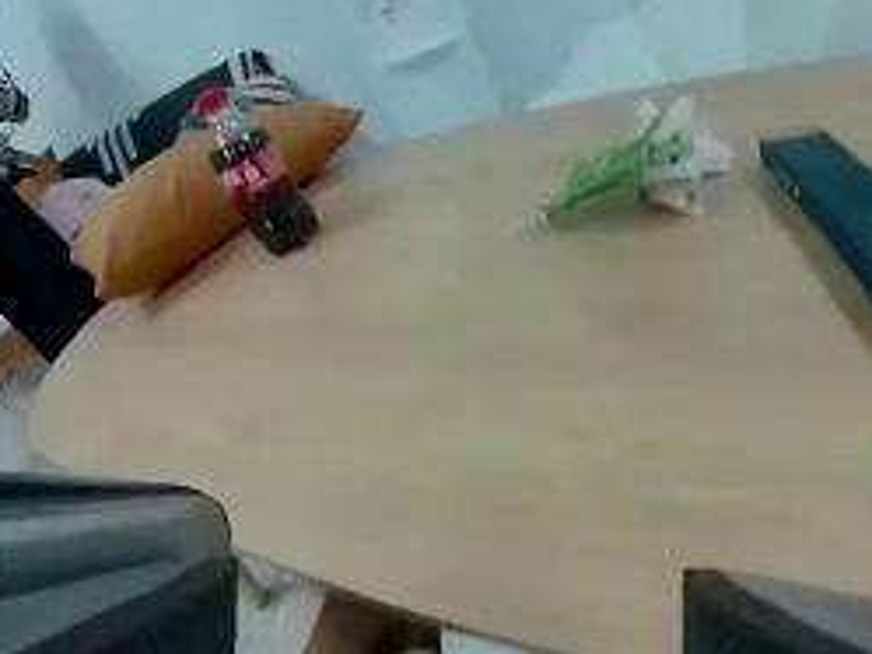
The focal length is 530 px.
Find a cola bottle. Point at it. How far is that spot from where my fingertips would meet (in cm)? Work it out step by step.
Where the fingertips would meet: at (420, 563), depth ≈ 10.7 cm
Cola bottle: at (243, 155), depth ≈ 42.2 cm
Forward = object depth - fingertip depth = 42.2 - 10.7 = 31.5 cm
Right of the fingertips ≈ -17.1 cm
Down from the fingertips ≈ -18.8 cm
Distance = √(forward² + right² + down²) = √(31.5² + (-17.1)² + (-18.8)²) = 40.5 cm
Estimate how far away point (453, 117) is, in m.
1.416
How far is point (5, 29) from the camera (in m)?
1.481
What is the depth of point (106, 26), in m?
1.514
